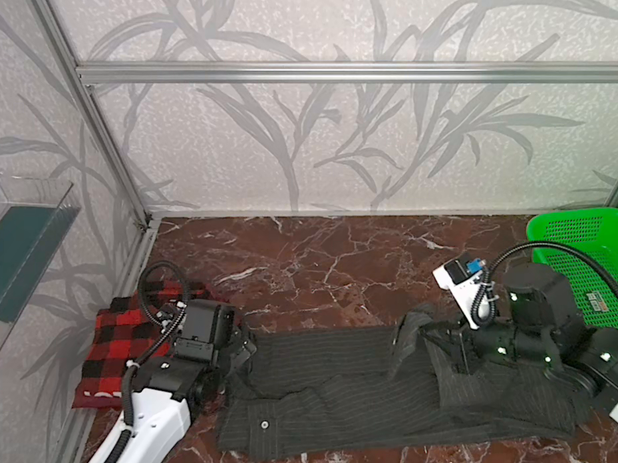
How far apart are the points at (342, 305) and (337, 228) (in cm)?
23.3
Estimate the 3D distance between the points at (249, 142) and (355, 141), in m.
0.245
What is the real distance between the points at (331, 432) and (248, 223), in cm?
57.9
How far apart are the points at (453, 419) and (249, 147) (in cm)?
73.6
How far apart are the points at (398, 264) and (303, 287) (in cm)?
22.9
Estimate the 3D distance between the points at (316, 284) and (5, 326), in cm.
60.3
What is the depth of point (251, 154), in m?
1.155
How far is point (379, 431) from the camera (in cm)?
89.2
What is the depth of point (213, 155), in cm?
115.6
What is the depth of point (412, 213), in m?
1.273
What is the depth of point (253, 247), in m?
1.190
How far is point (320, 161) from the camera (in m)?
1.171
